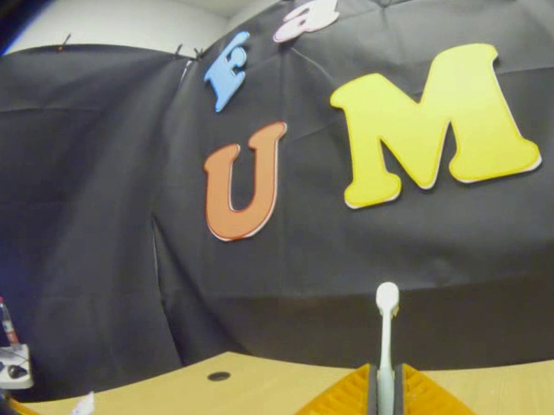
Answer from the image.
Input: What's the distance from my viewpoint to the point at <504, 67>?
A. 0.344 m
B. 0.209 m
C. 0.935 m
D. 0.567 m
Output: A
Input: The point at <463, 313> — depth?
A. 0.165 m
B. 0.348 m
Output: B
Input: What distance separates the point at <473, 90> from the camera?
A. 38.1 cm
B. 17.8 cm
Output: A
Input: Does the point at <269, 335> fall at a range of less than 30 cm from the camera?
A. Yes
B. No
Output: B
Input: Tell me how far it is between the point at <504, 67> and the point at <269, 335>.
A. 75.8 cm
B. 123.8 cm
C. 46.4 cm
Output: A
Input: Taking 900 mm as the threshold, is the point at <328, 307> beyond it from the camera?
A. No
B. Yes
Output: A
